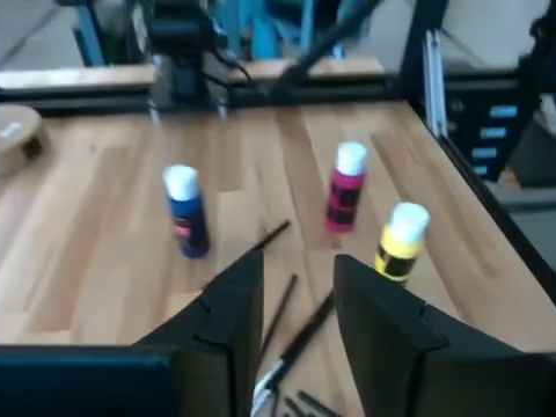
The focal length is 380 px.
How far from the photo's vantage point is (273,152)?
0.52 metres

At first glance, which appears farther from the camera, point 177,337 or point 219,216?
point 219,216

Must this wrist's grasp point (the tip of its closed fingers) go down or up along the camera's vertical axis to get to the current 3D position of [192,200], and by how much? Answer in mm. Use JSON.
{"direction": "up", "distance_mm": 27}

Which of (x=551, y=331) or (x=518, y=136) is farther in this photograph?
(x=518, y=136)

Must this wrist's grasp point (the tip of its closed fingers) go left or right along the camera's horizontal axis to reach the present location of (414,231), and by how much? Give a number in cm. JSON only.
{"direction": "right", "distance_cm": 9.8}

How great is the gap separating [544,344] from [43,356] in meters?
0.40

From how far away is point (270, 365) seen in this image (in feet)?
1.00

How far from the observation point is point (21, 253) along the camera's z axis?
386 millimetres

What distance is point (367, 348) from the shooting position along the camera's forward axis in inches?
3.18

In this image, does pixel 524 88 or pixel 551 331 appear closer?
pixel 551 331

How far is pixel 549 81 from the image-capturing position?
63.9cm

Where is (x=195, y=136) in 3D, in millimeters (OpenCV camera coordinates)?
(-122, -106, 549)

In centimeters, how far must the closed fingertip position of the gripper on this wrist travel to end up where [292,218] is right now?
32.0

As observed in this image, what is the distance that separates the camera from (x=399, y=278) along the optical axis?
32.8 cm

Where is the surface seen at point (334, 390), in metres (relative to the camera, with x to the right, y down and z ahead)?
(0.044, 0.143, 0.293)

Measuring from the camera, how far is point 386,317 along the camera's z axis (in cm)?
7.0

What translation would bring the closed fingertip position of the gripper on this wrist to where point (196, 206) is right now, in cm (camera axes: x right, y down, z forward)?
(-8.2, -2.2, 23.3)

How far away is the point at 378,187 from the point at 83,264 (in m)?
0.35

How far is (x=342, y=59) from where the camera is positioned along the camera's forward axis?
72.7 centimetres

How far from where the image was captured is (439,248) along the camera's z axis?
1.311ft

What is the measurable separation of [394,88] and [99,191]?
1.554 feet

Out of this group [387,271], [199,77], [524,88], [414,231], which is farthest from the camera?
[524,88]

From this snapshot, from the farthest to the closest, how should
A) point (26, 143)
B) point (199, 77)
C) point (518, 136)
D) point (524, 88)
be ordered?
point (518, 136), point (524, 88), point (199, 77), point (26, 143)

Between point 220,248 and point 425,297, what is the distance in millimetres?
208

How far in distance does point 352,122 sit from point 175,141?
0.27 metres

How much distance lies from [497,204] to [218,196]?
1.091ft

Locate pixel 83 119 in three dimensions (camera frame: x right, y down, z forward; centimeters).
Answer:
(-30.4, -13.9, 57.8)
